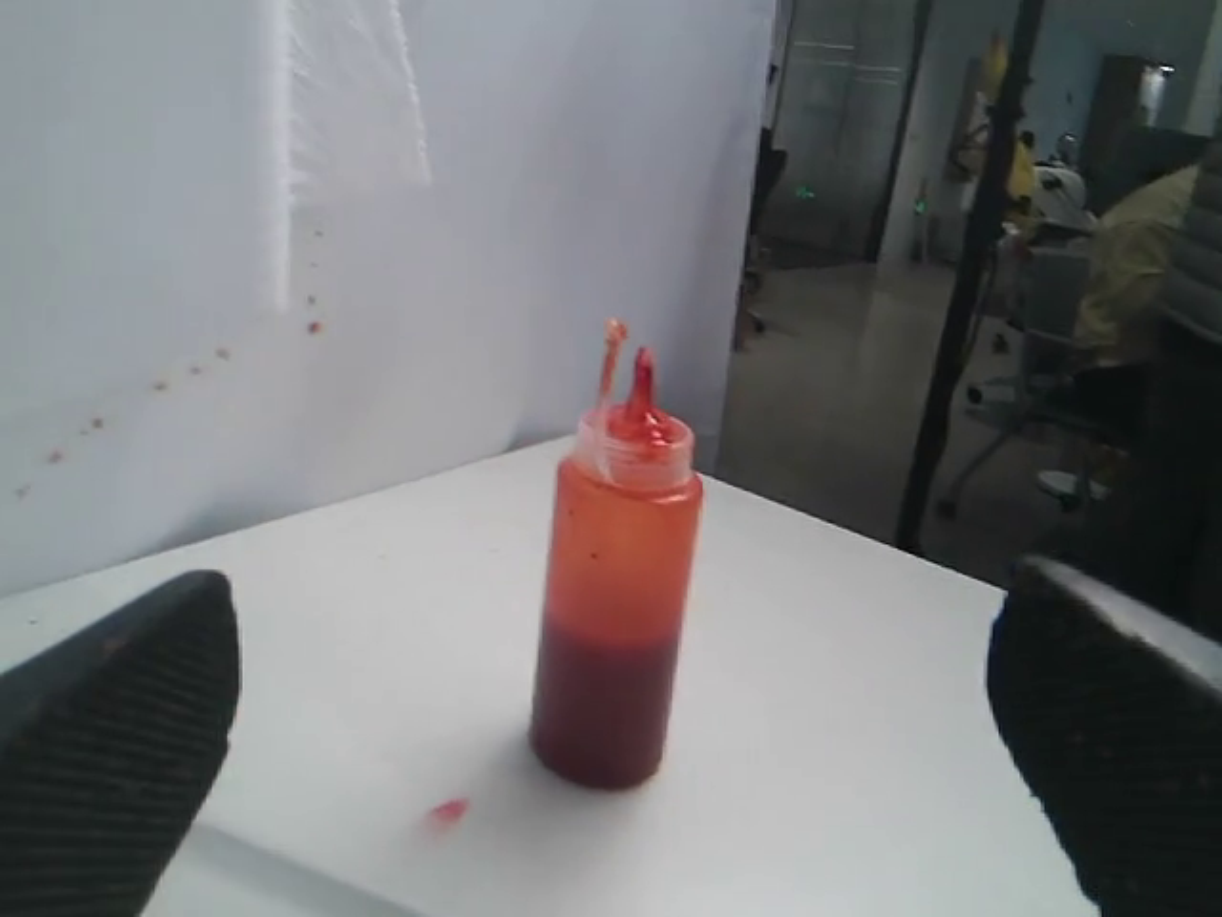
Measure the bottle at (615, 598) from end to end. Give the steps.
True size ≈ 20.5 cm
Edge pixels: (592, 788), (647, 351)
Size in pixels = √((647 − 592)² + (788 − 351)²) = 440 px
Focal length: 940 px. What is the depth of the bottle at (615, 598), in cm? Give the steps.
Distance from the camera = focal length × true size / size in pixels = 940 × 20.5 / 440 = 43.8 cm
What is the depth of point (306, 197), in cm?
59.1
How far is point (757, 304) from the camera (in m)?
4.375
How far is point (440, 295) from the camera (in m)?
0.703
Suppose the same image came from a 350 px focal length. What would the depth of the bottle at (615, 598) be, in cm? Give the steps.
Distance from the camera = focal length × true size / size in pixels = 350 × 20.5 / 440 = 16.3 cm
